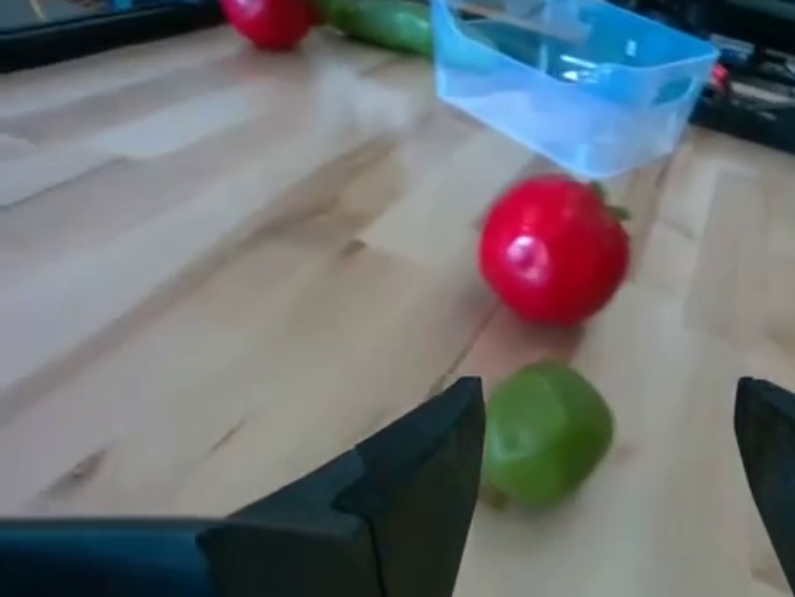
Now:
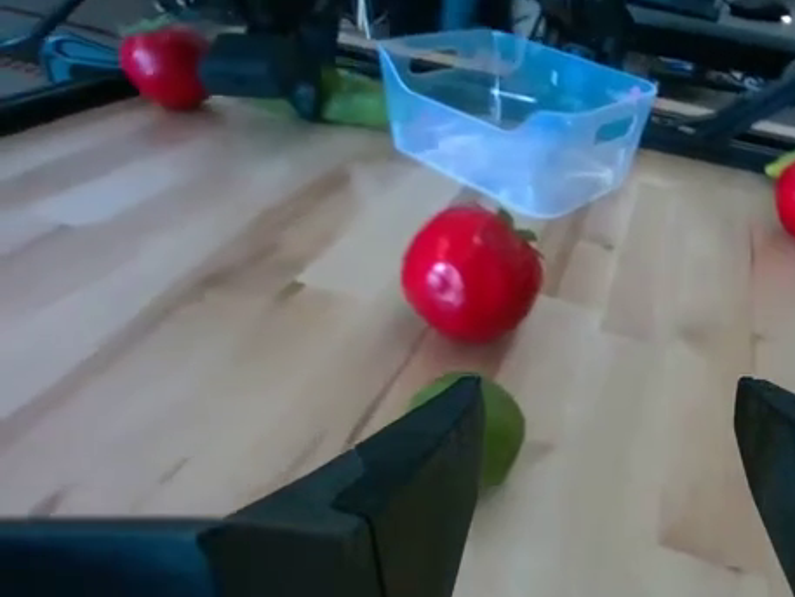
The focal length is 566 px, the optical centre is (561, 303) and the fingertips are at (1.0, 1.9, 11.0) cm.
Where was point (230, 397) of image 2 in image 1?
[286, 362]
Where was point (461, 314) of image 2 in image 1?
[543, 293]
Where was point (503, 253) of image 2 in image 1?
[594, 231]
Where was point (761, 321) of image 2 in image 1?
out of view
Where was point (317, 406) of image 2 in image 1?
[378, 381]
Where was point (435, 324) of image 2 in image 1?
[510, 302]
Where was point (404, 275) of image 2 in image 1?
[482, 245]
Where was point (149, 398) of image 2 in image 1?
[201, 355]
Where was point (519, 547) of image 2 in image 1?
[599, 561]
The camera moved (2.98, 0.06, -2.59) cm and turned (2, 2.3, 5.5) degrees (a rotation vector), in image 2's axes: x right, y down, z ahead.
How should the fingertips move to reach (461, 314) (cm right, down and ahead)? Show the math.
In image 1: (543, 293)
Lens distortion: small
With the camera's turn undone = (543, 293) rotated by (-2, -2.3, -5.5) degrees = (520, 316)
Shift in x = 520 - 461 = 59 px
Pixels from centre = 520 - 561 = -41 px
Depth = (focal length × move right - pixels from centre × move ahead) / shift = (566 × 2.98 - (-41) × (-2.59)) / 59 = (1686.68 - 106.19) / 59 = 1580.49 / 59 = 26.8 cm
Right of the camera = (x - centre x) × depth / focal length = (461 - 561) × 26.8 / 566 = -4.7 cm
Down from the camera = (y - centre y) × depth / focal length = (314 - 303) × 26.8 / 566 = 0.5 cm
From the fingertips = (right, down, depth) - fingertips = (-4.7, 0.5, 26.8) - (1.0, 1.9, 11.0) = (-5.7, -1.4, 15.8) cm
Between the fingers? no
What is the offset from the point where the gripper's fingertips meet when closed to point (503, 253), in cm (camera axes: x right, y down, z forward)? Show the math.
In image 1: (594, 231)
Lens distortion: small
With the camera's turn undone = (594, 231) rotated by (-2, -2.3, -5.5) degrees = (565, 249)
Shift in x = 565 - 503 = 62 px
Pixels from centre = 565 - 561 = 4 px
Depth = (focal length × move right - pixels from centre × move ahead) / shift = (566 × 2.98 - 4 × (-2.59)) / 62 = (1686.68 - (-10.36)) / 62 = 1697.04 / 62 = 27.4 cm
Right of the camera = (x - centre x) × depth / focal length = (503 - 561) × 27.4 / 566 = -2.8 cm
Down from the camera = (y - centre y) × depth / focal length = (253 - 303) × 27.4 / 566 = -2.4 cm
From the fingertips = (right, down, depth) - fingertips = (-2.8, -2.4, 27.4) - (1.0, 1.9, 11.0) = (-3.8, -4.3, 16.4) cm
Between the fingers? no
